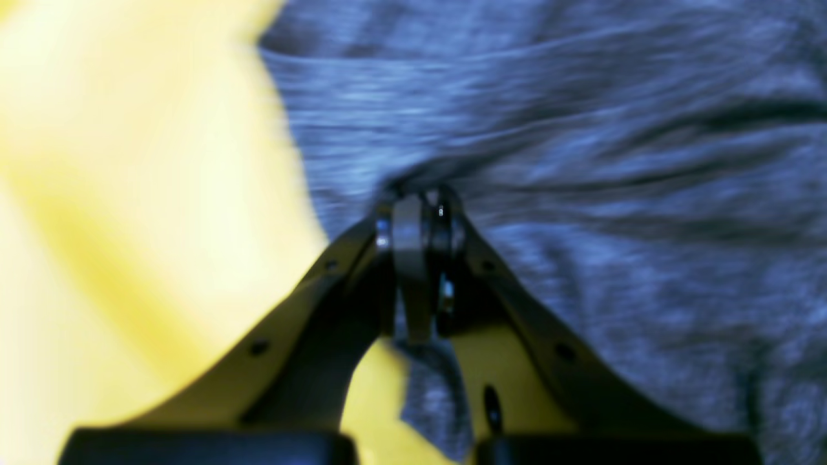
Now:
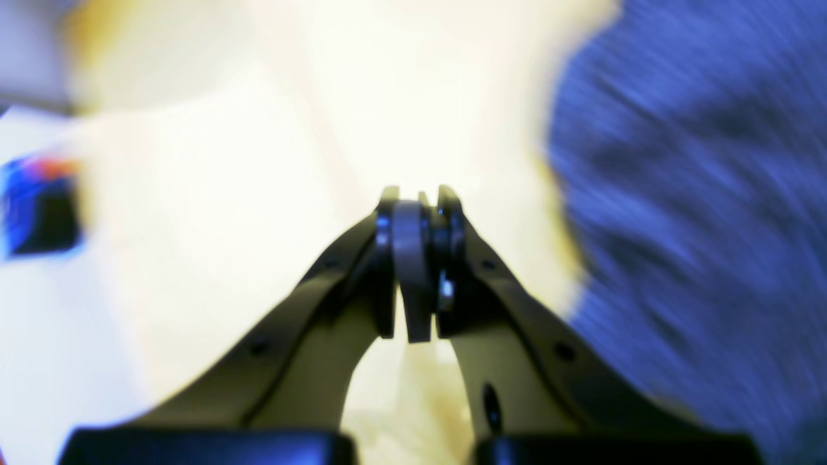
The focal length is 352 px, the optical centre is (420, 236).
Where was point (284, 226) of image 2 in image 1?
[75, 355]
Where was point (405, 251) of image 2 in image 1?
moved
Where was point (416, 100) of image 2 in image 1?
[196, 182]
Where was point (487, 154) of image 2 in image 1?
[291, 237]
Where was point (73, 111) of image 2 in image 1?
out of view
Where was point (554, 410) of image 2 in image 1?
on the gripper
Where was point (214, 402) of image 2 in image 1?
on the gripper
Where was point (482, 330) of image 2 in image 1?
on the gripper
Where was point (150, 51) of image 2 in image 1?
out of view
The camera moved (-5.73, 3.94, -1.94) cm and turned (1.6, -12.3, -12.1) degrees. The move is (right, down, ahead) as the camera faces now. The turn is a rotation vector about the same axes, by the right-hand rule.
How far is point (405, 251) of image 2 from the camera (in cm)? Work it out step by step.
Same point in image 1: it moved, so can't triangulate
Depth ≈ 8.9 cm
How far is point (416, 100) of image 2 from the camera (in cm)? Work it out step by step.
Same point in image 1: (196, 182)
Lens distortion: small
Corrected for the turn = (196, 182) rotated by (-1.6, 12.3, 12.1) degrees = (304, 163)
Shift in x = 304 - 416 = -112 px
Pixels from centre = 304 - 420 = -116 px
Depth = (focal length · move right - pixels from centre · move ahead) / shift = (352 · (-5.73) - (-116) · (-1.94)) / (-112) = (-2016.96 - 225.04) / (-112) = -2242 / (-112) = 20.0 cm
